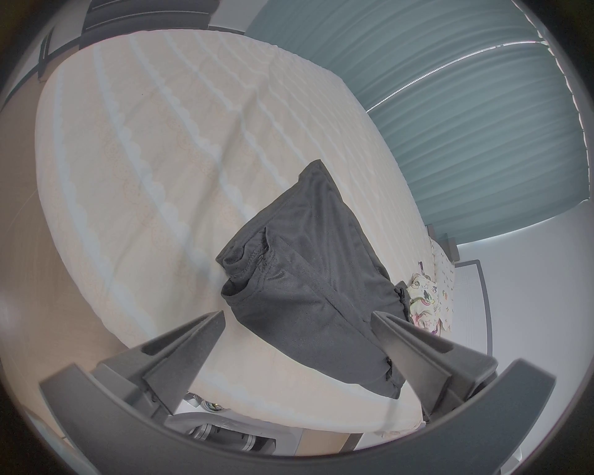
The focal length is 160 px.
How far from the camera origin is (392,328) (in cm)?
6.8

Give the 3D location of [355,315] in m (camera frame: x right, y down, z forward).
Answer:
(0.101, 0.131, 0.243)

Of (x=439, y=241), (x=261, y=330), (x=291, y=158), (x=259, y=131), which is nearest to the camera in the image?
(x=261, y=330)

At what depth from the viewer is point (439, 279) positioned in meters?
0.904

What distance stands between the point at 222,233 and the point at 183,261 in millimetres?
48

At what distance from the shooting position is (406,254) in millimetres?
556

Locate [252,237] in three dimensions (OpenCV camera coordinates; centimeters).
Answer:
(-4.6, 0.0, 16.9)

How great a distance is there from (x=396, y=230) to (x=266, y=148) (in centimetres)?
52.6

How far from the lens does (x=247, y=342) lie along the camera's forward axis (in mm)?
142

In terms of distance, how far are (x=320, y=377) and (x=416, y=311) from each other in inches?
19.08

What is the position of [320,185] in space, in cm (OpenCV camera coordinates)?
(4.3, -9.0, 26.5)

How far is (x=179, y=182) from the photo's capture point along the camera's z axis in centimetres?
13.5

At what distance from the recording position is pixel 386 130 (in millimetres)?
1137

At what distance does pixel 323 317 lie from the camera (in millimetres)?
198

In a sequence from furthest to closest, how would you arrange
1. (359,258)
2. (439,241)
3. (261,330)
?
(439,241), (359,258), (261,330)

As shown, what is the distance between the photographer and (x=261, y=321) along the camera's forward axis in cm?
15.1

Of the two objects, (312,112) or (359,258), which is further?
(312,112)

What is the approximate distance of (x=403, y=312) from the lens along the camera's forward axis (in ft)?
1.334

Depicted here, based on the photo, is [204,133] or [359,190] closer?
[204,133]

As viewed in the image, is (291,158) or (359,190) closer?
(291,158)

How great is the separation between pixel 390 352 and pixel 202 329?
0.322ft

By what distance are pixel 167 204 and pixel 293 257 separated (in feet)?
0.476

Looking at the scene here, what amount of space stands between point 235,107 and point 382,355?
1.809ft
